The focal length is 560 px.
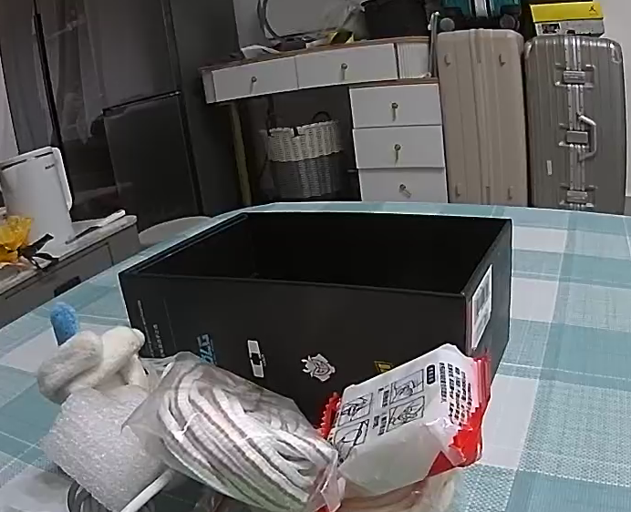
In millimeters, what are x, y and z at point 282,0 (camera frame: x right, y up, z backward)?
(-150, 1205, -2422)

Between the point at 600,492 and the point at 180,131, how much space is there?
2399mm

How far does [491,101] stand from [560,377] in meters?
1.75

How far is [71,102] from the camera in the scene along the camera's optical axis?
267.1cm

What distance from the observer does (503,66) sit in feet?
5.84

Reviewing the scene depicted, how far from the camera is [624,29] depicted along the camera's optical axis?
192.9cm

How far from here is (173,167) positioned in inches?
96.89

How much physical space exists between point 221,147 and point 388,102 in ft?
2.71

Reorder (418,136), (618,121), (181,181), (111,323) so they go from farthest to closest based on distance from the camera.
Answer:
1. (181,181)
2. (418,136)
3. (618,121)
4. (111,323)

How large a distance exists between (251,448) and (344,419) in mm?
48

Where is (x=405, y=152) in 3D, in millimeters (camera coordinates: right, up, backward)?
(330, 392, -2054)

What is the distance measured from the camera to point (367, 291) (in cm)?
21.5

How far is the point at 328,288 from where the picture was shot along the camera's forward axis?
0.728ft

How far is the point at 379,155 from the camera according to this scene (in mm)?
2099

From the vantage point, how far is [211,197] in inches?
97.78

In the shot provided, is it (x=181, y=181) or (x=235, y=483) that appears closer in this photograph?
(x=235, y=483)

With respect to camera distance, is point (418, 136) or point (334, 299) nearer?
point (334, 299)

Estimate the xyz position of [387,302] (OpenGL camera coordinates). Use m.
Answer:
(0.027, -0.017, -0.212)

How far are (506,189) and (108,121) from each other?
1.82 metres

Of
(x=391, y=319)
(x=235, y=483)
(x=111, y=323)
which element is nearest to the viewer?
(x=235, y=483)

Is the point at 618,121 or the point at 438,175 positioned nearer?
the point at 618,121

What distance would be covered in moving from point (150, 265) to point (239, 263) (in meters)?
0.08

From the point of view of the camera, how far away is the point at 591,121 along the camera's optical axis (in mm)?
1689
